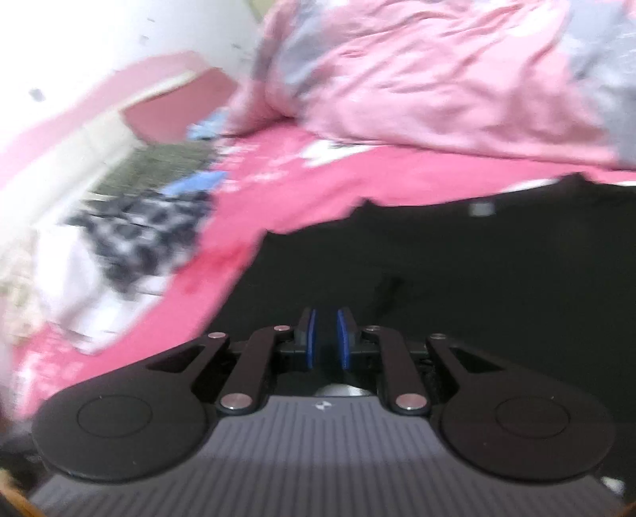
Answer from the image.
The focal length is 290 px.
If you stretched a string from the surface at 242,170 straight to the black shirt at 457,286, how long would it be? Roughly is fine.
0.53 meters.
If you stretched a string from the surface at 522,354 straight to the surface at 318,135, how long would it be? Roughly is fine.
0.54 meters.
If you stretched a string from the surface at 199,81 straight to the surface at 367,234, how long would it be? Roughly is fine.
1.35 meters.
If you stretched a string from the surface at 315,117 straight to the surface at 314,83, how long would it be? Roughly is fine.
0.08 meters.
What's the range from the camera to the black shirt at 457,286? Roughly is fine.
0.18 meters.
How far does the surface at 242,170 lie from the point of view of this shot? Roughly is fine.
0.60 meters.
